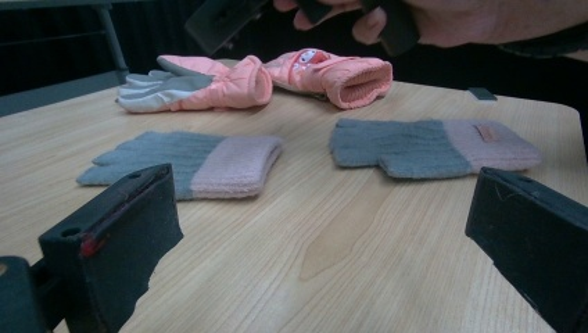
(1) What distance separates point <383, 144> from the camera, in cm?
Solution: 25.8 centimetres
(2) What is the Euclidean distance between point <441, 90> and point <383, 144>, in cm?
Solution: 21.1 centimetres
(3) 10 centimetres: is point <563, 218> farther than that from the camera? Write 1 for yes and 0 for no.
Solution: 0
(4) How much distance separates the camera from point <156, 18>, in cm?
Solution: 140.3 centimetres
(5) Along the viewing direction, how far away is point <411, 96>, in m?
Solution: 0.389 metres
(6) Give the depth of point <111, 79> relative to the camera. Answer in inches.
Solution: 59.0 inches
